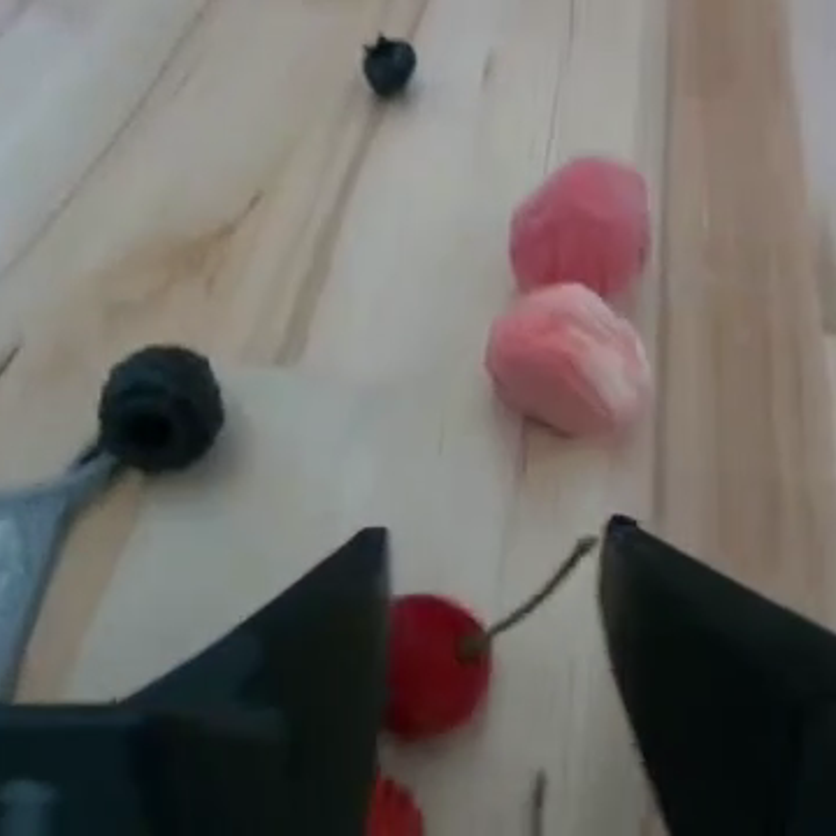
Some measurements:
The gripper-frame move from the fingertips to the red cherry @ [437, 674] is 0.8 centimetres left, 1.9 centimetres down and 0.3 centimetres back.
